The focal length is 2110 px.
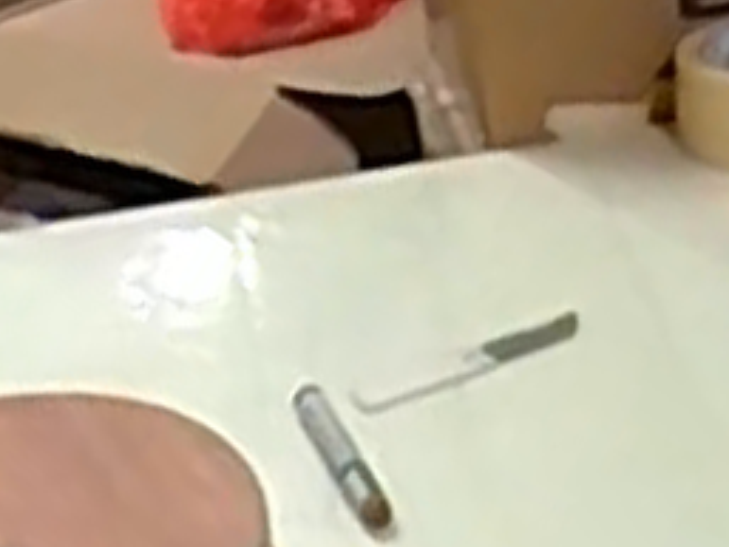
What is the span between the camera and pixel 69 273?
968 mm

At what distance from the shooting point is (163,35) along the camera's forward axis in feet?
4.88

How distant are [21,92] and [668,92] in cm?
57.6

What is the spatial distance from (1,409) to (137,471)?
60 mm

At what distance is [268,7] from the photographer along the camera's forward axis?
1.47 m

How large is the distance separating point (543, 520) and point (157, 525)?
0.562 ft

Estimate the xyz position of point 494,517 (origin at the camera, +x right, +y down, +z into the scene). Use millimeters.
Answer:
(46, 86, 746)

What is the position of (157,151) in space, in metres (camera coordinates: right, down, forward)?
(-0.134, -0.079, 1.373)

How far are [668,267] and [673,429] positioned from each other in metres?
0.12

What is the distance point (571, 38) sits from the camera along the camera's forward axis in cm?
105.1

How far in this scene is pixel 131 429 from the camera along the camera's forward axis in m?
0.66

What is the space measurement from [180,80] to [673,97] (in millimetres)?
486

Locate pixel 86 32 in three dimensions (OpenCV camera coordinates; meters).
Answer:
(-0.201, -0.174, 1.525)

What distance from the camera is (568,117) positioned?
1.04m

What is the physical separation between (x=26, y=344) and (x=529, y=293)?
0.725ft

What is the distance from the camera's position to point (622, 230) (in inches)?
36.06

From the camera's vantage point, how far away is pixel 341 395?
83.0 cm

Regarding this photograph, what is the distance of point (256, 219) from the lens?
1.01 meters
